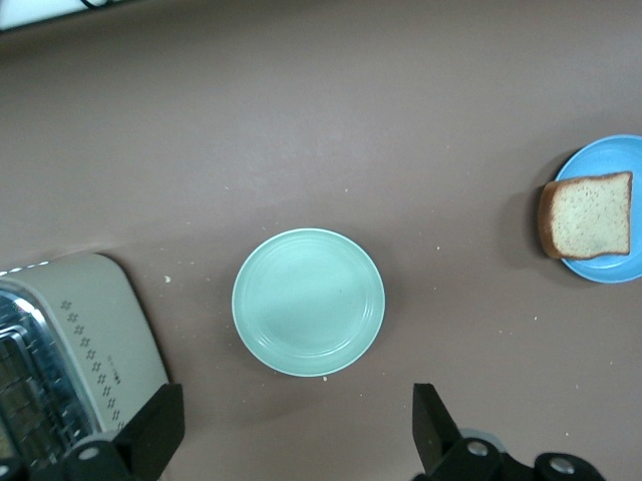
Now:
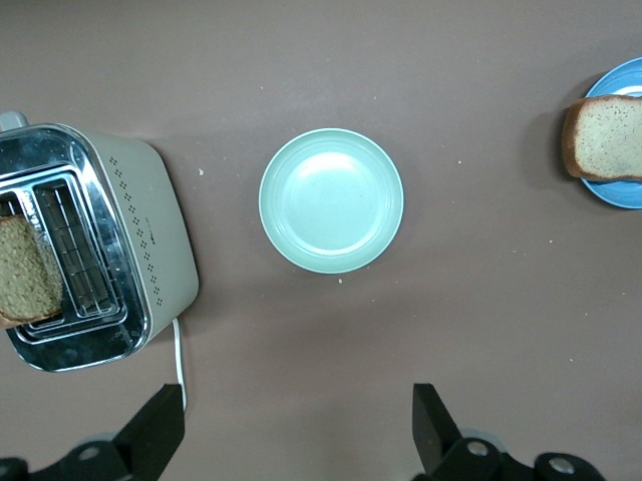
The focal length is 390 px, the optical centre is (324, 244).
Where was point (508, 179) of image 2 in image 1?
[487, 261]
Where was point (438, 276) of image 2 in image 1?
[426, 364]
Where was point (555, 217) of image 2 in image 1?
[537, 295]
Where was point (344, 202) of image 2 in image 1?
[323, 299]
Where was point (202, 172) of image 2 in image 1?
[168, 279]
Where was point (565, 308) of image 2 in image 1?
[556, 383]
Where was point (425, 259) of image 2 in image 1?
[411, 348]
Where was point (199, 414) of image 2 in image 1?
out of view
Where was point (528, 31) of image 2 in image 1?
[493, 115]
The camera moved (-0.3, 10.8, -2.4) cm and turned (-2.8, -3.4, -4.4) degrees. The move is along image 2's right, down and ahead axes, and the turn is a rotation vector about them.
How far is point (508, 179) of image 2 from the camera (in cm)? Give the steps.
Match in image 1: (487, 261)
Lens distortion: small
With the camera's turn undone = (487, 261) rotated by (2.8, 3.4, 4.4) degrees = (513, 256)
Disparity in y = 256 - 179 = 77 px
Pixels from centre = 256 - 244 = 12 px
Depth = (focal length × move down - pixels from centre × move ahead) / disparity = (390 × 10.8 - 12 × (-2.4)) / 77 = (4212 - (-28.8)) / 77 = 4240.8 / 77 = 55.1 cm
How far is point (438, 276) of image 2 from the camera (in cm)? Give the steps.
Match in image 1: (426, 364)
Lens distortion: small
With the camera's turn undone = (426, 364) rotated by (2.8, 3.4, 4.4) degrees = (441, 354)
Disparity in y = 354 - 276 = 78 px
Pixels from centre = 354 - 244 = 110 px
Depth = (focal length × move down - pixels from centre × move ahead) / disparity = (390 × 10.8 - 110 × (-2.4)) / 78 = (4212 - (-264)) / 78 = 4476 / 78 = 57.4 cm
